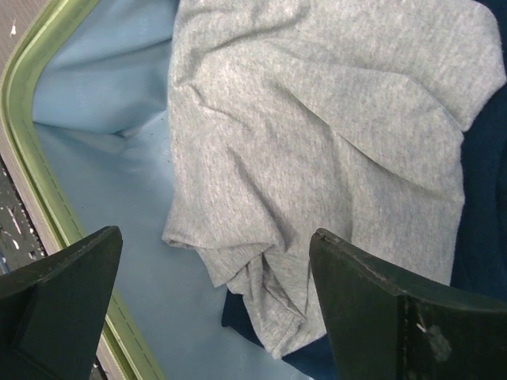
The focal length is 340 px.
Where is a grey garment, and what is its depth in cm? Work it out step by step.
Pixel: (329, 91)
Edges: (174, 178), (461, 178)
Size in pixels = 461 - 174 = 287 px
Physical size ~ 19.7 cm
Depth = focal length * physical size / size in pixels = 340 * 19.7 / 287 = 23.3 cm
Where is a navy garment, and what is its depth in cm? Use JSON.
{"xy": [506, 252], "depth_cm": 20.2}
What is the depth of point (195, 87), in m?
0.273
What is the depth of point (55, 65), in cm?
25.8
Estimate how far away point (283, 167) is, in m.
0.223
